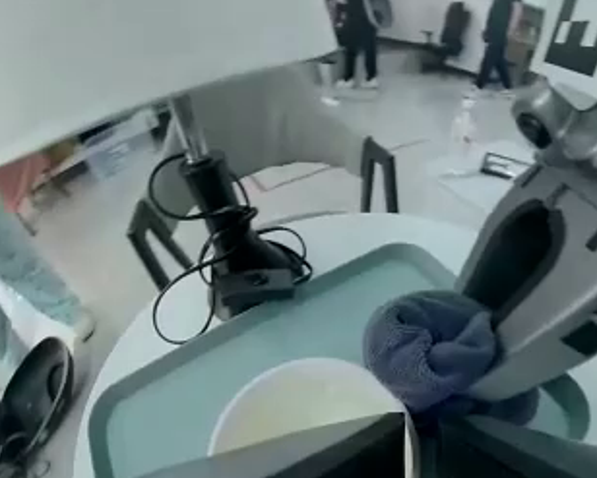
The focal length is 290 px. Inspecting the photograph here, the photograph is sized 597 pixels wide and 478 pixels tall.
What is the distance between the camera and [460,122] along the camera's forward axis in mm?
744

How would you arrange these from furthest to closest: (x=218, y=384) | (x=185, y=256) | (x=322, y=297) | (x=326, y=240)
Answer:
(x=185, y=256) → (x=326, y=240) → (x=322, y=297) → (x=218, y=384)

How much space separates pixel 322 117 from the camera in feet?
2.215

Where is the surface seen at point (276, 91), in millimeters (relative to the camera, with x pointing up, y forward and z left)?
(338, 687, 67)

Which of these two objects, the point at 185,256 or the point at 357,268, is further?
the point at 185,256

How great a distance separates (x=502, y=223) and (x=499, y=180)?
2.750 feet

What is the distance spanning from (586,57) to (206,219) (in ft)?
0.796

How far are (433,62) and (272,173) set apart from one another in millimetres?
3750

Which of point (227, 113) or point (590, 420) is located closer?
point (590, 420)

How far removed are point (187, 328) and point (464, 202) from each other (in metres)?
0.773

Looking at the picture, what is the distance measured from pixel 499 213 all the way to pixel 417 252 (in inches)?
6.06

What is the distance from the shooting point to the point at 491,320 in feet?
0.303

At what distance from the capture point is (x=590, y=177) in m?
0.066

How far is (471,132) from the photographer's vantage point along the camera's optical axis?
74.0 cm

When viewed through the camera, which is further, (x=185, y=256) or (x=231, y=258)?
(x=185, y=256)

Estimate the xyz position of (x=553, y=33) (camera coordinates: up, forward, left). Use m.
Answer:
(0.080, 0.068, -0.081)

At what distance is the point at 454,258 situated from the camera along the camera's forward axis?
10.39 inches

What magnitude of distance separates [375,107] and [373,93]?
505mm

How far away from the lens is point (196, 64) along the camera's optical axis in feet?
0.332

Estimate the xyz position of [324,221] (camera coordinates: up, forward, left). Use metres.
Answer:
(0.021, 0.359, -0.030)

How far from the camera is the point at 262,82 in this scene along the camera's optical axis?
67.7 centimetres

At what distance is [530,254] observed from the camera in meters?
0.108

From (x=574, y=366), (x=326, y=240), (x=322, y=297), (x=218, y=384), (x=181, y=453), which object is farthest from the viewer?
(x=326, y=240)
